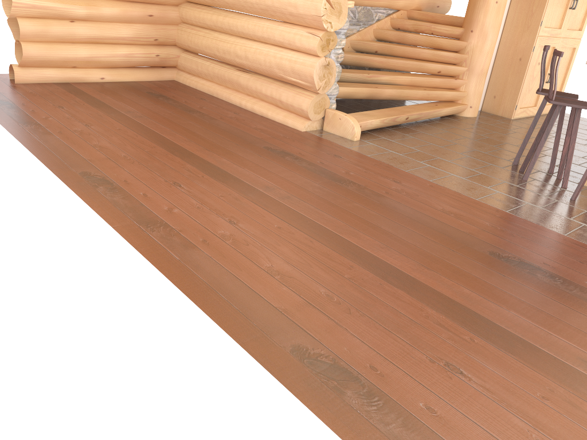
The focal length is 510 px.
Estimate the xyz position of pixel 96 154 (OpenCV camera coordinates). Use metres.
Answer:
(-1.79, -0.59, 4.62)

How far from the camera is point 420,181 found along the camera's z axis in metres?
4.99

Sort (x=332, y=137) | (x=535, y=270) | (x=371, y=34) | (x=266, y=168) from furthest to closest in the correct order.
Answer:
(x=371, y=34), (x=332, y=137), (x=266, y=168), (x=535, y=270)

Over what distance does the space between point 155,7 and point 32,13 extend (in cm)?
171

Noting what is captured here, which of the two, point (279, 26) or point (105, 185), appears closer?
point (105, 185)

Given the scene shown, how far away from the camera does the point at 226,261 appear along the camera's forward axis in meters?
3.17

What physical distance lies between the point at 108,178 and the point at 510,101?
6859 mm

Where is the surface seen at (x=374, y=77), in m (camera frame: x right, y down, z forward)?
(1.18, -2.07, 7.38)

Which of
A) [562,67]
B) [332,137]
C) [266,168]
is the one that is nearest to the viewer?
[266,168]

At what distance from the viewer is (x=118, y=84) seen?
7.38m

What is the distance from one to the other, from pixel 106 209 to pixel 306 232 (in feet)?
4.73

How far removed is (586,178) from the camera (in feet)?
16.2

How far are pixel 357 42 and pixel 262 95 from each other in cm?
217

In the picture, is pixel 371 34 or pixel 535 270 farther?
pixel 371 34

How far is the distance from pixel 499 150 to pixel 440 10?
3790 mm

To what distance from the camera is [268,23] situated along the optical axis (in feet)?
20.9

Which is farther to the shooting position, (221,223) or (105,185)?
(105,185)

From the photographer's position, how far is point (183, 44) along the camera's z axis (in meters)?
7.81

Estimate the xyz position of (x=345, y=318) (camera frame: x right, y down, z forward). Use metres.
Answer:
(0.29, 0.53, 2.76)

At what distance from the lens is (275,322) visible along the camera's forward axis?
266 cm

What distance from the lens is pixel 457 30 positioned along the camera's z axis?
26.0 feet

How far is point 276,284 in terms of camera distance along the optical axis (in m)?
2.99

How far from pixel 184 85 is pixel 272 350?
6.24 meters
